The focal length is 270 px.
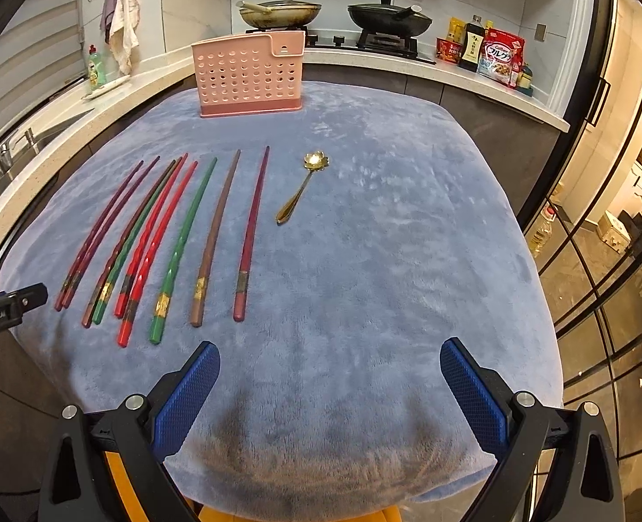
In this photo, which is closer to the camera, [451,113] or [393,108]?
[393,108]

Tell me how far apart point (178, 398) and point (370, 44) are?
3.737 feet

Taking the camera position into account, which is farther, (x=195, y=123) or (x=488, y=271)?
(x=195, y=123)

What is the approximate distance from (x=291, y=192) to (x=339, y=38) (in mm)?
811

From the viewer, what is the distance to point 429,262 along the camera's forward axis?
8.85 inches

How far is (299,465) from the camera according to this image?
0.418 feet

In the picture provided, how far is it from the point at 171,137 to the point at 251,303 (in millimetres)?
344

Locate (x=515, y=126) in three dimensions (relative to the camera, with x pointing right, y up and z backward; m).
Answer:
(0.673, 0.478, -0.686)

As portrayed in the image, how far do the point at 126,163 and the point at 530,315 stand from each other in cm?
54.3

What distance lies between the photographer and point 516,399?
2.38 inches

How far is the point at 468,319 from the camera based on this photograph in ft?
0.63

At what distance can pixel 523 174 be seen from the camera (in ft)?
2.69

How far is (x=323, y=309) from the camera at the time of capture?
19.3 cm

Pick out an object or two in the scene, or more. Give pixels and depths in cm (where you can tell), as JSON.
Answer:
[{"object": "blue-grey cloth", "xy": [373, 258], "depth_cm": 22.4}, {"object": "gold spoon", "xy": [301, 188], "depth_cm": 27.9}, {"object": "glass wall", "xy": [615, 258]}, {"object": "pink perforated utensil holder", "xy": [248, 75], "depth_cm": 35.8}]

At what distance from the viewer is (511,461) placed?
3.9 cm

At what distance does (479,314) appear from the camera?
194 mm

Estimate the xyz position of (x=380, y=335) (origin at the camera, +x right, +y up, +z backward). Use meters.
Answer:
(0.041, -0.052, -0.182)

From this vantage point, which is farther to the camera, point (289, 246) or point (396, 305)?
point (289, 246)
